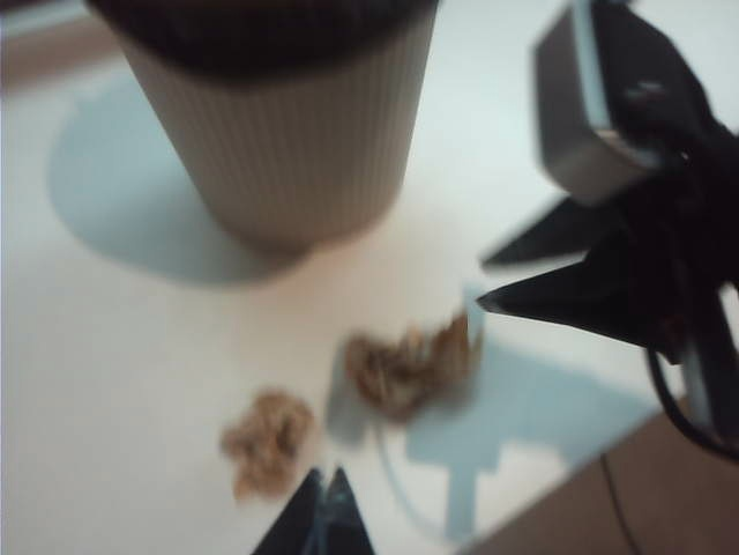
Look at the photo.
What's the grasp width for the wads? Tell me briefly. From the image, the width of the wads is estimated at 5.4 centimetres.
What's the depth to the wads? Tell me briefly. The wads has a depth from the camera of 33.5 centimetres.
